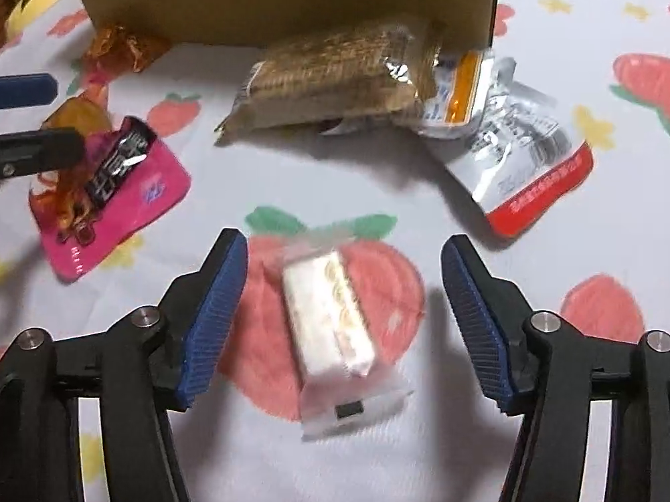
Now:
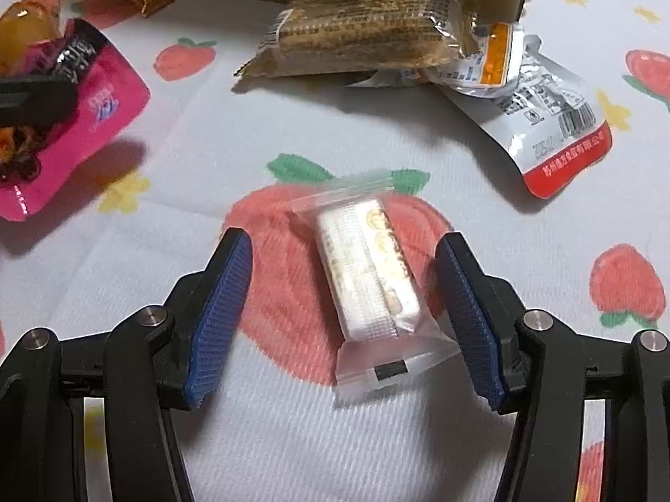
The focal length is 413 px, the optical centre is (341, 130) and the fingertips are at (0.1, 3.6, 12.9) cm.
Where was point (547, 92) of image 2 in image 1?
[516, 123]
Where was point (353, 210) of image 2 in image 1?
[313, 263]
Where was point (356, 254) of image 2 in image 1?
[315, 306]
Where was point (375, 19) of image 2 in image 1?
[334, 69]
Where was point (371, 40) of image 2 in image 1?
[333, 90]
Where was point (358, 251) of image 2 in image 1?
[316, 302]
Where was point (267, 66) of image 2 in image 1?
[244, 119]
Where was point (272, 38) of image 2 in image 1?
[244, 93]
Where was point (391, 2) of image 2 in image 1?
[350, 49]
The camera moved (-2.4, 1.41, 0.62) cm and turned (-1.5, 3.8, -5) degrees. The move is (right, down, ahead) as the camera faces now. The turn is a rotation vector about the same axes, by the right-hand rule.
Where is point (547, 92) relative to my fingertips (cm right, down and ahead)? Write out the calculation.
Same point in image 1: (516, 123)
Lens distortion: too large to triangulate
Depth ≈ 15.1 cm
Right of the camera ≈ 8.3 cm
Down from the camera ≈ -1.5 cm
Offset = (right, down, depth) - fingertips = (8.3, -1.5, 15.1) - (0.1, 3.6, 12.9) = (8.2, -5.1, 2.2) cm
Is that point where the fingertips would close? no
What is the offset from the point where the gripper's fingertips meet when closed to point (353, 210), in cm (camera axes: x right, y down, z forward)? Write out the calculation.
Same point in image 1: (313, 263)
Lens distortion: small
Without the rotation = (313, 263) rotated by (1.5, -3.8, 5) degrees = (275, 248)
Shift in x = 275 - 353 = -78 px
Pixels from centre = 275 - 341 = -66 px
Depth = (focal length * move right - pixels from centre * move ahead) / shift = (413 * (-2.4) - (-66) * 0.62) / (-78) = (-991.2 - (-40.92)) / (-78) = -950.28 / (-78) = 12.2 cm
Right of the camera = (x - centre x) * depth / focal length = (353 - 341) * 12.2 / 413 = 0.4 cm
Down from the camera = (y - centre y) * depth / focal length = (210 - 130) * 12.2 / 413 = 2.4 cm
Offset = (right, down, depth) - fingertips = (0.4, 2.4, 12.2) - (0.1, 3.6, 12.9) = (0.3, -1.2, -0.7) cm
Is that point where the fingertips would close? maybe
